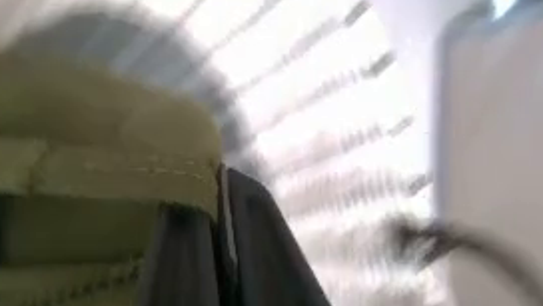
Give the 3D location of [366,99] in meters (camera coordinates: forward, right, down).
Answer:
(0.390, 0.052, -0.030)

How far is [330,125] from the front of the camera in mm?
420

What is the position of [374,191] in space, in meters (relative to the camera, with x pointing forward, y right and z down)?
(0.407, 0.060, 0.024)

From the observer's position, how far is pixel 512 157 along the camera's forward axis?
1.05 m

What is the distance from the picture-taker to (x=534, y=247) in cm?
98.6

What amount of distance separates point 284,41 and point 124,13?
119mm

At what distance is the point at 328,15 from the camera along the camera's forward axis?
1.260 ft

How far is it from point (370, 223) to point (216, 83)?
152mm

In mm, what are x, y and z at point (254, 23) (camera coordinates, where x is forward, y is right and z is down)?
(421, -13, -81)

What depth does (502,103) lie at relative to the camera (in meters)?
1.09

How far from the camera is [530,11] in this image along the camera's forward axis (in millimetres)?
1115

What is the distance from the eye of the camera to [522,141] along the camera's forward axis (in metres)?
1.05

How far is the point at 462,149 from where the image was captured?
3.633 ft

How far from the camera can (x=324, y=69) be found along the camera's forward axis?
1.323ft

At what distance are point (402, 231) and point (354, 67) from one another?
10.0 cm
